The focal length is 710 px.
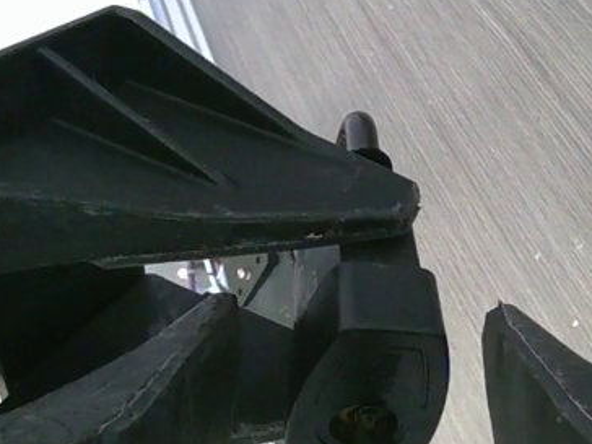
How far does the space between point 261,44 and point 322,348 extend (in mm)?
449

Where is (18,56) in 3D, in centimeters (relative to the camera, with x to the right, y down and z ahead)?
(-5.2, -3.1, 14.0)

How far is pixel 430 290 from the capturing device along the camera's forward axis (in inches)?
5.00

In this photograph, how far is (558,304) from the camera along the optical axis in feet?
0.967

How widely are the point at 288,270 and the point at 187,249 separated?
0.370m

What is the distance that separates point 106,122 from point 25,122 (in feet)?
0.052

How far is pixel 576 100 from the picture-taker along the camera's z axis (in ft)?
0.937

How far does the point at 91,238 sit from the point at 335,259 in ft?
0.144

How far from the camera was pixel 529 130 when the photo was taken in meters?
0.308

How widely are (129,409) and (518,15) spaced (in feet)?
0.932

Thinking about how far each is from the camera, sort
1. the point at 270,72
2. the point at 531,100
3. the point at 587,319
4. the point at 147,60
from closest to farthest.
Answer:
1. the point at 147,60
2. the point at 587,319
3. the point at 531,100
4. the point at 270,72

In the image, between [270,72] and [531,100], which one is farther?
[270,72]

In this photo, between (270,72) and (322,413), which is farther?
(270,72)

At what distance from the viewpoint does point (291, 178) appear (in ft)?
0.460

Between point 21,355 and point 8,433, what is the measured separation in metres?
0.102

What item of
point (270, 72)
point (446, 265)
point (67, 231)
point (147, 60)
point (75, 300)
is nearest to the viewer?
point (67, 231)

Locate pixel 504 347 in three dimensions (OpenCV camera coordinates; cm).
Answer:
(3.6, 2.2, 11.9)

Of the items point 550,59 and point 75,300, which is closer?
point 75,300

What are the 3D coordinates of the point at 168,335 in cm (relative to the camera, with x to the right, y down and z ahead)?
(-2.0, 1.9, 11.8)

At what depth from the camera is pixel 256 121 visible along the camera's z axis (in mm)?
153

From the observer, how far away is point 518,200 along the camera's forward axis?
0.315 meters

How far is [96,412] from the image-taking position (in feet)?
0.283

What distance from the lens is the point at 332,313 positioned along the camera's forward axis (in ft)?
0.408
